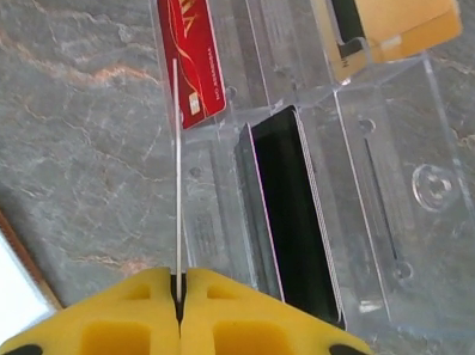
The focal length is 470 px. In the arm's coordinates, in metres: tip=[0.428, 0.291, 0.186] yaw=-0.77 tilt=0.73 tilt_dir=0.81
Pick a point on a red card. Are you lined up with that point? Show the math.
Red card: at (182, 0)
Where the gripper would land if lowered vertically: (184, 264)
Offset right in the image ≈ -0.001 m
Offset up in the image ≈ 0.139 m
Image right, in the arm's axes = (cos(yaw), sin(yaw)) = (cos(-0.77), sin(-0.77)) = (0.718, -0.696)
Image up, in the arm's axes = (-sin(yaw), cos(yaw)) = (0.696, 0.718)
Move = offset right * image right + offset up * image up = -0.001 * (0.718, -0.696) + 0.139 * (0.696, 0.718) = (0.096, 0.100) m
Target = tip + move = (0.428, 0.291) + (0.096, 0.100) = (0.524, 0.391) m
Length of the move = sqrt(0.096^2 + 0.100^2) = 0.139 m
Lined up (within 0.02 m)? 0.139 >= 0.02, so no
